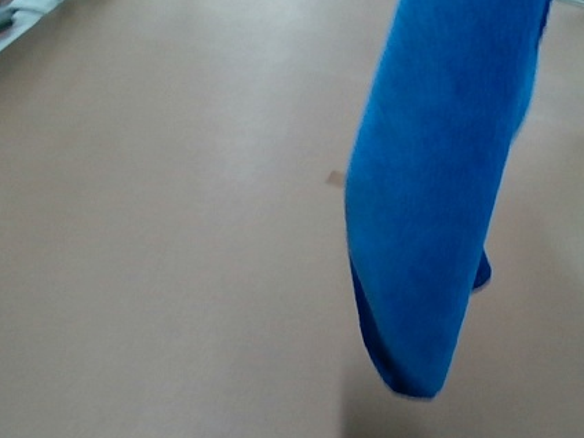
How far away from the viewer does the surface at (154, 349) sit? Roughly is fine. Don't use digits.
forty-three centimetres
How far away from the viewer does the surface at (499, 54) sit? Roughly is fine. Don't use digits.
twenty centimetres
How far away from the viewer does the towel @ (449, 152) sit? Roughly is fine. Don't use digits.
twenty-two centimetres
